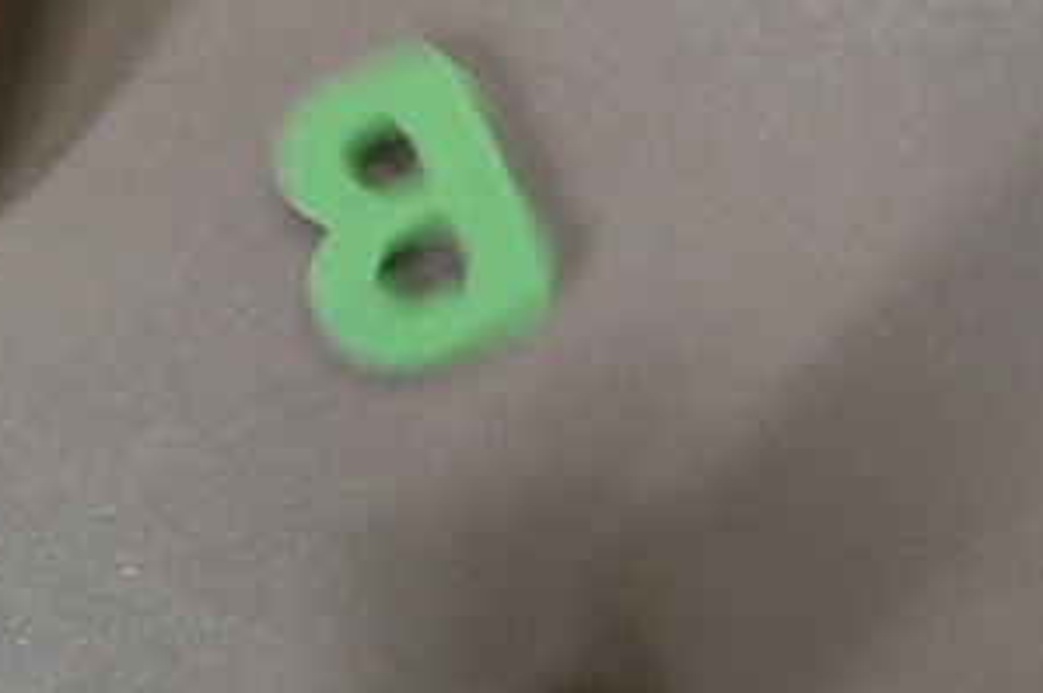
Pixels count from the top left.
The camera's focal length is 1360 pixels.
Side to side, the width of the green letter is about 2.3 centimetres.
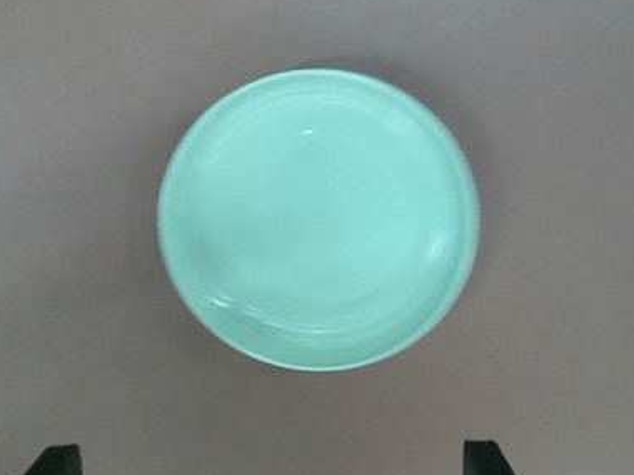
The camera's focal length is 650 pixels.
Side to side, the width of the pale green plate is about 19.8 centimetres.
